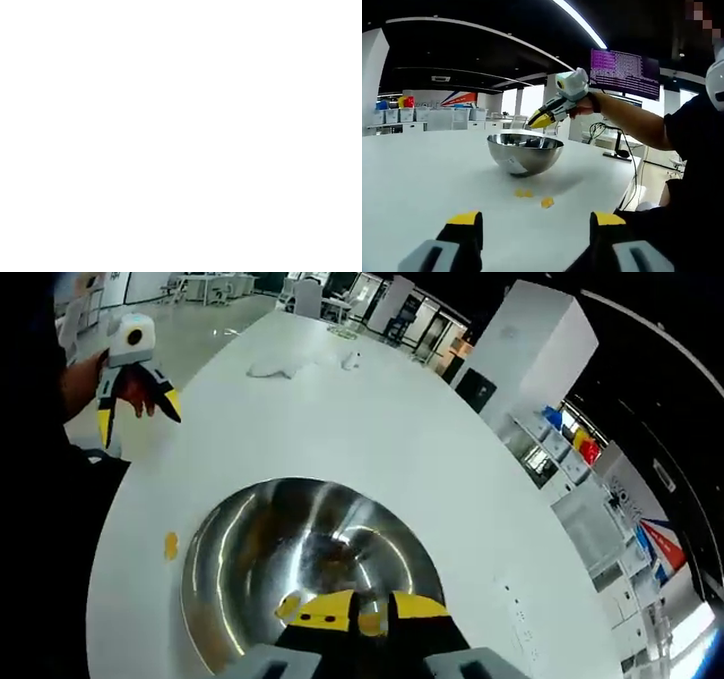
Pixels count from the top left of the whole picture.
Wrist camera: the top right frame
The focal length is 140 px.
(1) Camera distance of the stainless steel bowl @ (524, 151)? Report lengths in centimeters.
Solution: Approximately 27.2 centimeters.
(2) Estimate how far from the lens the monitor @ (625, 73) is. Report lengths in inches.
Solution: 35.5 inches from the camera.
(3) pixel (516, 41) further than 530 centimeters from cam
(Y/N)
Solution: N
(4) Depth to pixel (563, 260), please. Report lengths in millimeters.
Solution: Approximately 114 millimeters.
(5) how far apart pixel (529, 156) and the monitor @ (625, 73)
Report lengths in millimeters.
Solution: About 1064 millimeters, straight-line.
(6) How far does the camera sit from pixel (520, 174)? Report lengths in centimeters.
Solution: 30.8 centimeters.
